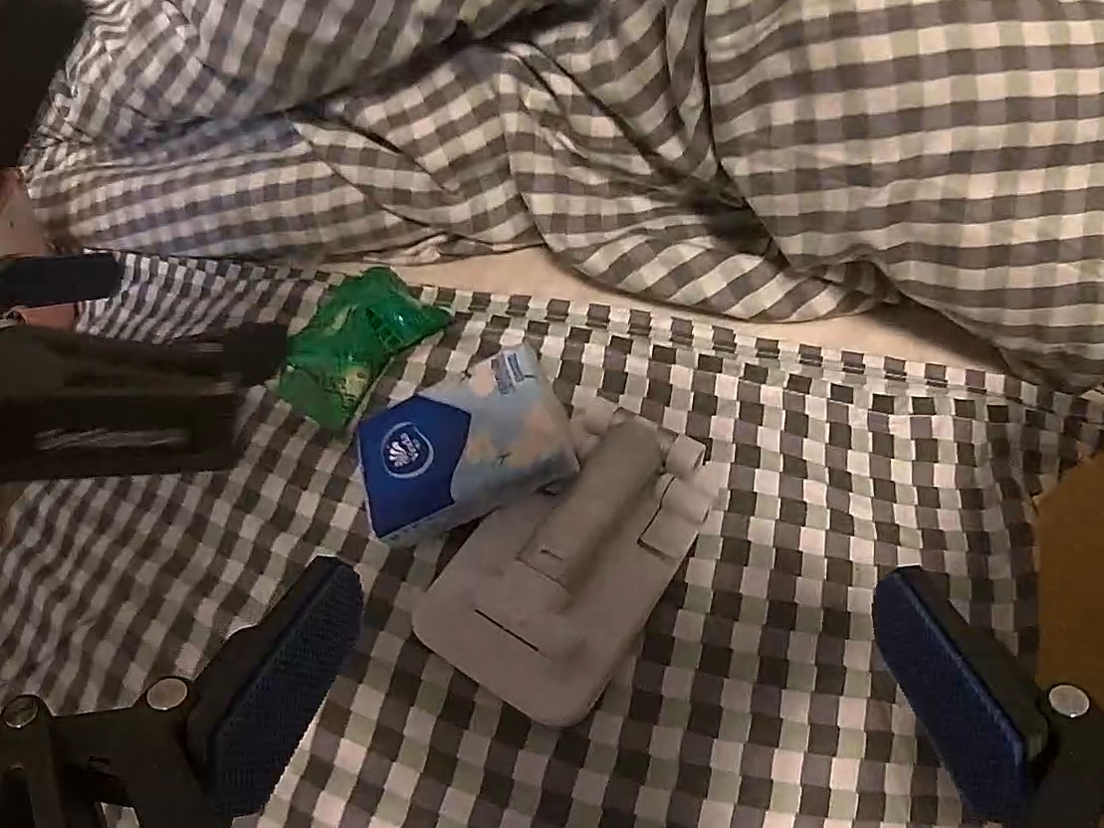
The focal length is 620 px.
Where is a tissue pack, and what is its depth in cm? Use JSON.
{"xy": [462, 446], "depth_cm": 19.7}
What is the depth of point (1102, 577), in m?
0.121
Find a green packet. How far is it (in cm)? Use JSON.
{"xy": [357, 341], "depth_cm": 24.5}
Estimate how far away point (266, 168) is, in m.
0.271
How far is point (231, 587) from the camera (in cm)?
18.7
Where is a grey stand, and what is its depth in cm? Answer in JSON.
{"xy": [571, 585], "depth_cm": 18.1}
